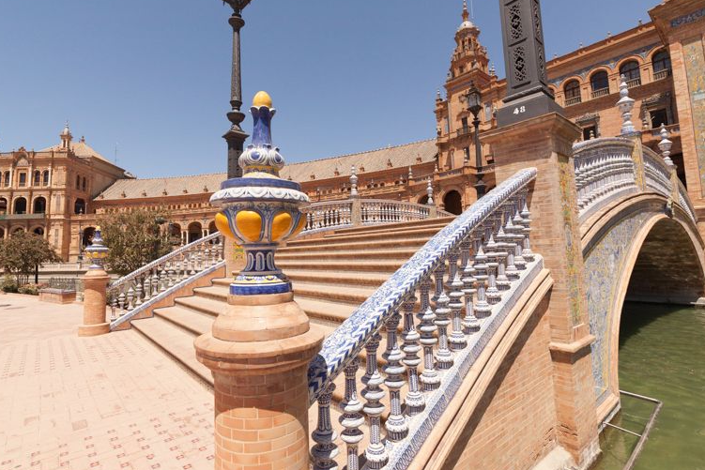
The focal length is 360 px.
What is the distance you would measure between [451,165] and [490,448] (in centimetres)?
3407

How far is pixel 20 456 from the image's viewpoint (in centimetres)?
333

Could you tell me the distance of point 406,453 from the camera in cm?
255

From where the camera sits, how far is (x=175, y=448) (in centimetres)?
350

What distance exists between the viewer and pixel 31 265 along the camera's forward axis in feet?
84.6

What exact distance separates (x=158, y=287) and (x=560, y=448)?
30.4ft

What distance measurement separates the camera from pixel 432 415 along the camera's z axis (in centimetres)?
274

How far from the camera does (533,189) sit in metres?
4.33

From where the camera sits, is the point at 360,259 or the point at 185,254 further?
the point at 185,254

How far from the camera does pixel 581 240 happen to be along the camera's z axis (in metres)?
4.92

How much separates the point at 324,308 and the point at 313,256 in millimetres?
3348

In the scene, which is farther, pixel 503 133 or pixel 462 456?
pixel 503 133

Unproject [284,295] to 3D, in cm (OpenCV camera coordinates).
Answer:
(-38, 32, 198)

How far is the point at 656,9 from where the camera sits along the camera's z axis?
1712cm

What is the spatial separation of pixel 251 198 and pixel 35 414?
4567 mm

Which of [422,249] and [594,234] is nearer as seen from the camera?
[422,249]

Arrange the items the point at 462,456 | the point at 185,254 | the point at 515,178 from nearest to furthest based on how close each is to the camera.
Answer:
the point at 462,456
the point at 515,178
the point at 185,254

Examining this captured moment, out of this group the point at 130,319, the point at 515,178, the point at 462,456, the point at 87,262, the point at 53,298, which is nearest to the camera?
the point at 462,456

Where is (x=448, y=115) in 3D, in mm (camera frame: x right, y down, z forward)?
(9331, -11834, 35715)

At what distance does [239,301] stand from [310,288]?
4.40m

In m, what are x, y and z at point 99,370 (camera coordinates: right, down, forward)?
(-4.03, 2.14, 5.66)

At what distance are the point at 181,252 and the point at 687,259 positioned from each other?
18.1 m

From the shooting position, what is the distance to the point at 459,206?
35.5 m
